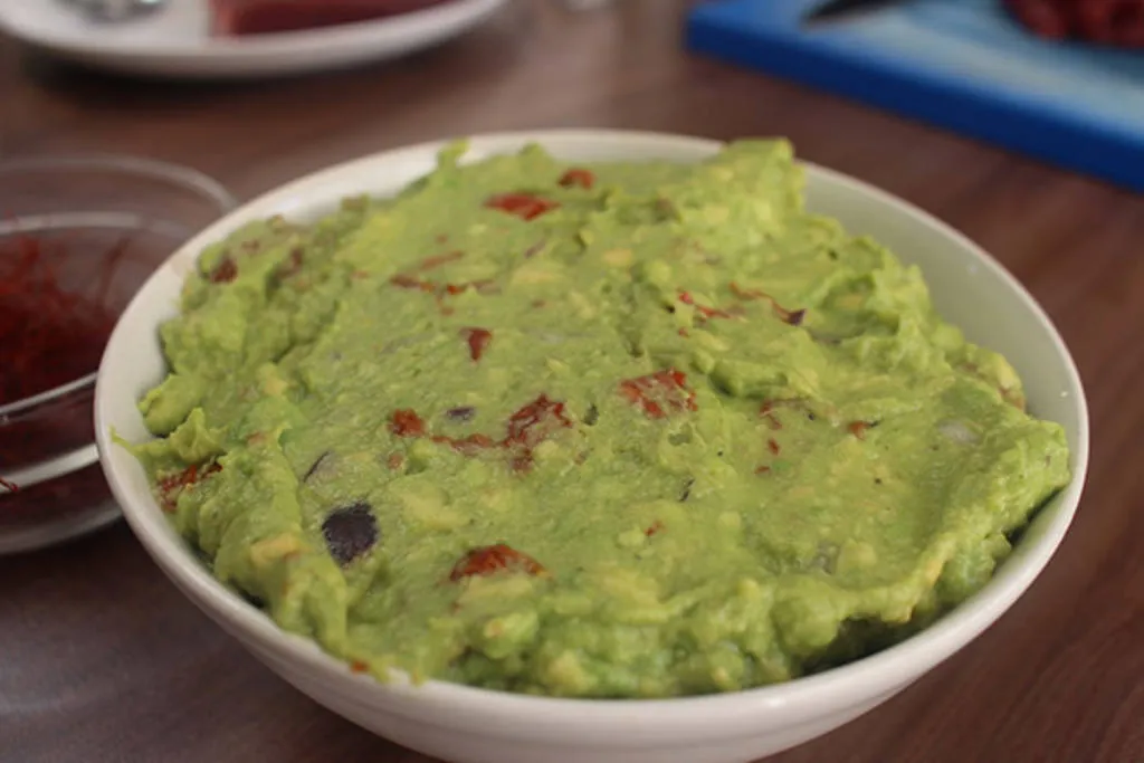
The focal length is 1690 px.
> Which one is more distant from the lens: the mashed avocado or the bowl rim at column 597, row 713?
the mashed avocado
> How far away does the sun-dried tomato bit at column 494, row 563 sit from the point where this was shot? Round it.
29 centimeters
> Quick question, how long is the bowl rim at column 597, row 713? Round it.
16 centimeters
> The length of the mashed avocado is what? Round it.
18 centimeters
